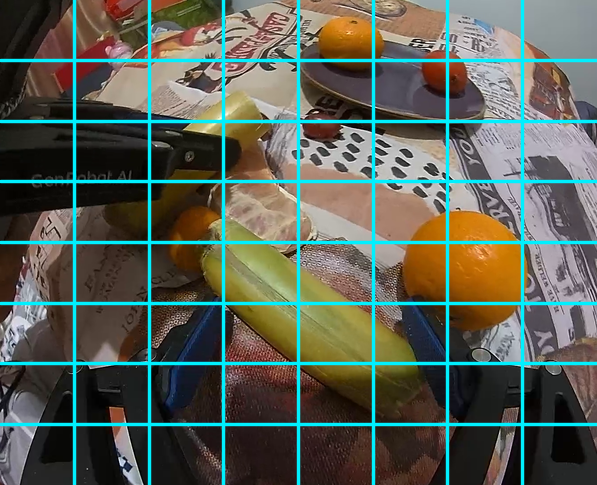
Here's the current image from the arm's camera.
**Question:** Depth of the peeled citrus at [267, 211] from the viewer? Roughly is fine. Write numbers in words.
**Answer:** fourteen centimetres

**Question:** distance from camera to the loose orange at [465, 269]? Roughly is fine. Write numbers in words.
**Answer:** nine centimetres

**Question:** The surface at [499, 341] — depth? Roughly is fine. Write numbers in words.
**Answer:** twelve centimetres

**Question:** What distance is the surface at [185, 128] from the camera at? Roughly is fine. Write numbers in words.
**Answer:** fourteen centimetres

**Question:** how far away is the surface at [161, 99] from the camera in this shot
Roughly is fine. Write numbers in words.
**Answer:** twenty-four centimetres

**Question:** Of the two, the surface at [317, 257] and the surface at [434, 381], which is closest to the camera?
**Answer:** the surface at [434, 381]

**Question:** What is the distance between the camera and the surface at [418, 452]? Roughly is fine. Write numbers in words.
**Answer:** nine centimetres

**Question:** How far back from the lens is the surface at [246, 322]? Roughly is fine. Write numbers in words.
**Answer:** eleven centimetres

